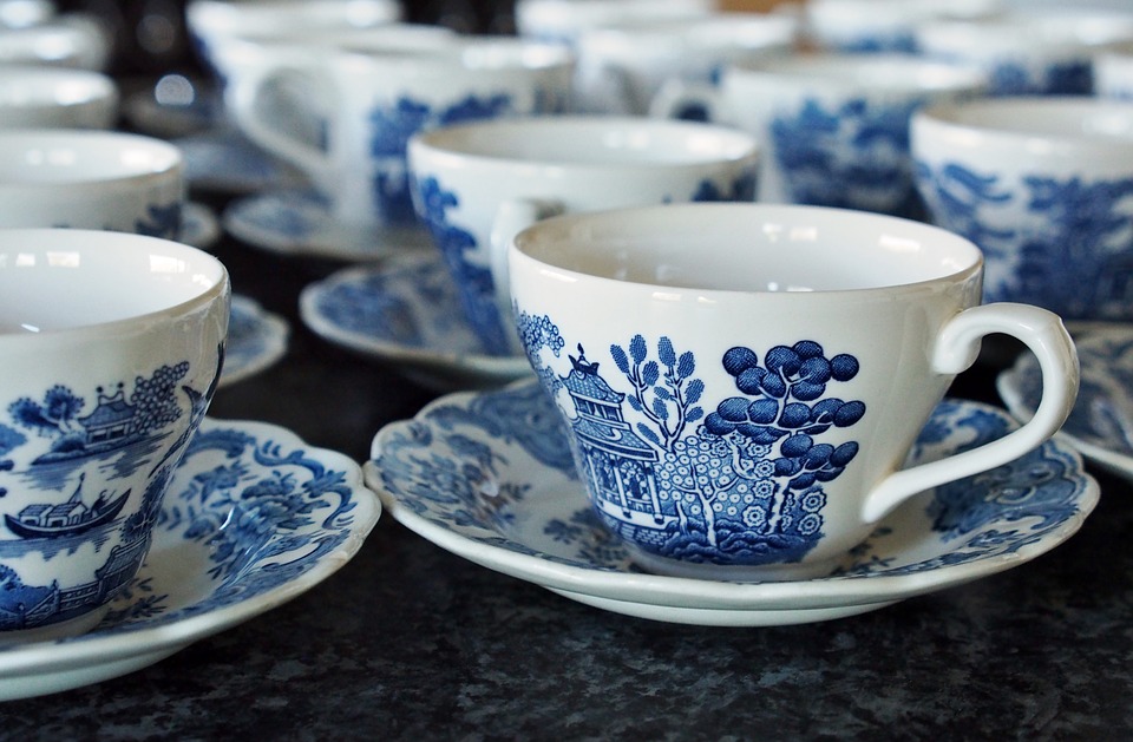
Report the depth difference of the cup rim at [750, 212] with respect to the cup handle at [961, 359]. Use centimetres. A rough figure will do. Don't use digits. six centimetres
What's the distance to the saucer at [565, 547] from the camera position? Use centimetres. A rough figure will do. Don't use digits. forty-one centimetres
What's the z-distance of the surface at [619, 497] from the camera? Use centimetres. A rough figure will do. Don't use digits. forty centimetres
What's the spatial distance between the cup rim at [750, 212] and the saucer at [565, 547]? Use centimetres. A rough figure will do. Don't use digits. eight centimetres
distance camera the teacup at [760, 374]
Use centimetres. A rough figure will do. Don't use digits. thirty-seven centimetres
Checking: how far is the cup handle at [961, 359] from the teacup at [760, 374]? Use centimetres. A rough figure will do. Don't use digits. four centimetres
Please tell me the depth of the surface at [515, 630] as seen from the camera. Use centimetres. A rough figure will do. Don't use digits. thirty-eight centimetres
